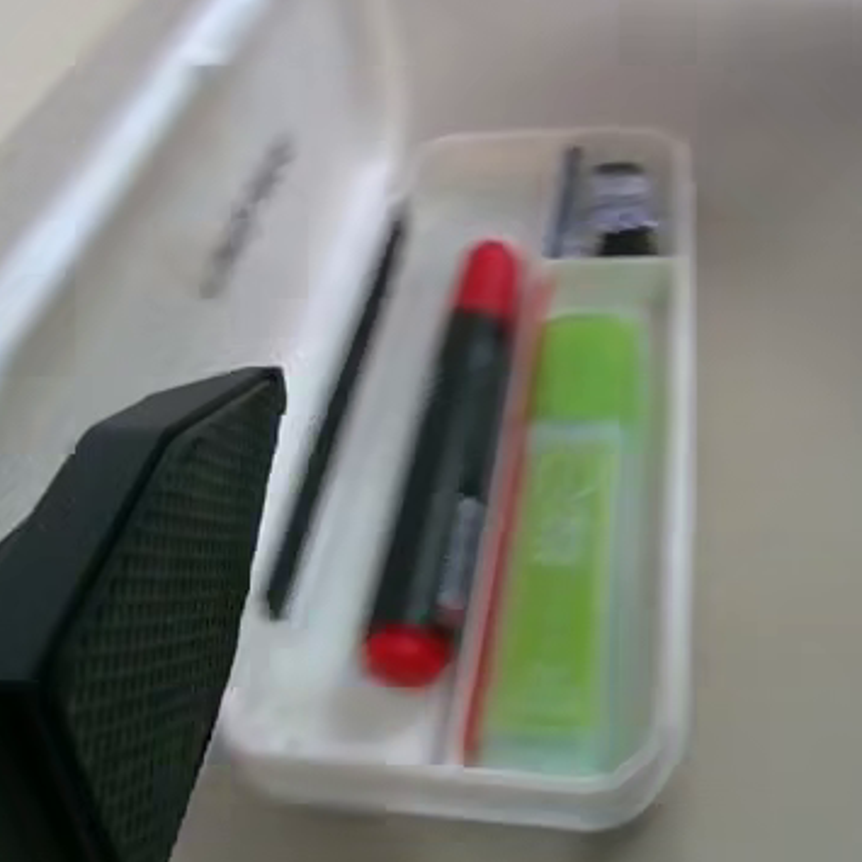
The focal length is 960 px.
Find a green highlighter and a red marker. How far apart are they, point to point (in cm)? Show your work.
Green highlighter: at (549, 715), depth ≈ 17.6 cm
Red marker: at (431, 557), depth ≈ 19.5 cm
Offset in the image plane ≈ 3.4 cm
Depth offset = 19.5 - 17.6 = 1.9 cm
Distance = √(offset in the image plane² + depth offset²) = √(3.4² + 1.9²) = 3.9 cm
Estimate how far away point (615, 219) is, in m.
0.284
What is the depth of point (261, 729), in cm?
18.3
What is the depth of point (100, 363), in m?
0.154
